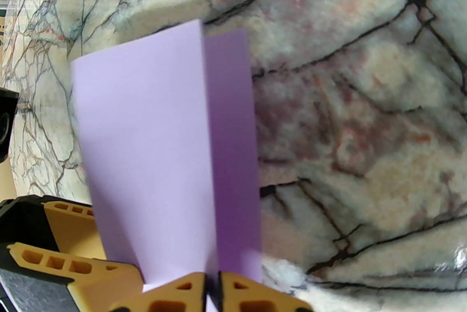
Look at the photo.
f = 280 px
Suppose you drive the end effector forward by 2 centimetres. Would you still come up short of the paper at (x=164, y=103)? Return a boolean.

True

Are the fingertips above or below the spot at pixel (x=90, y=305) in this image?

In the image, the fingertips are above the spot at pixel (x=90, y=305).

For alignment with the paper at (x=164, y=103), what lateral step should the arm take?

Looks like 21 millimetres left.

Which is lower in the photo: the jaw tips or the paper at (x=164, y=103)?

In the photo, the jaw tips appear lower than the paper at (x=164, y=103).

